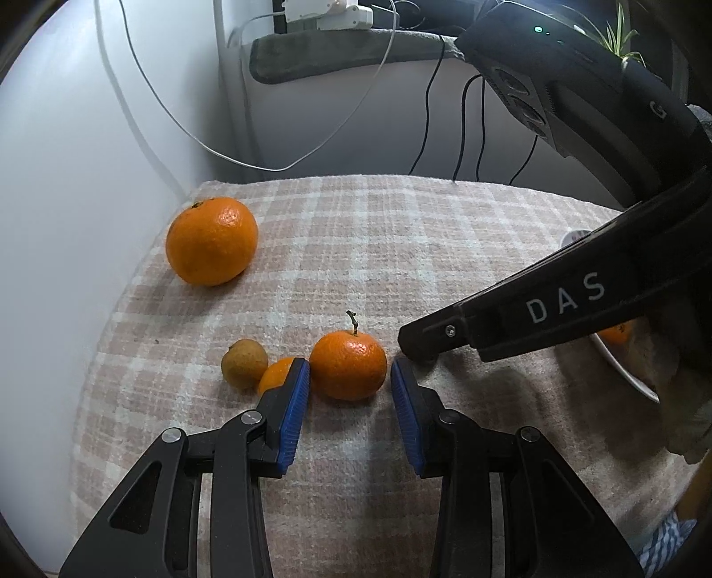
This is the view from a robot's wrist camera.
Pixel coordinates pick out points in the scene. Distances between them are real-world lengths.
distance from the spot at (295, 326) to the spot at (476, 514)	5.5 in
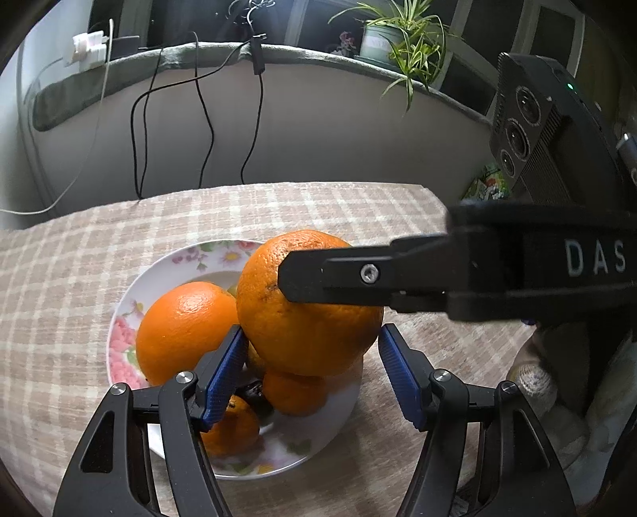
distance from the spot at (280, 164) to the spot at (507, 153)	16.4 in
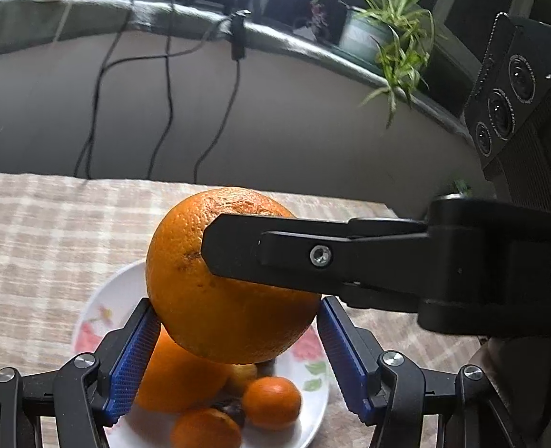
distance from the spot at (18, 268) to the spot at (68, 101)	10.9 in
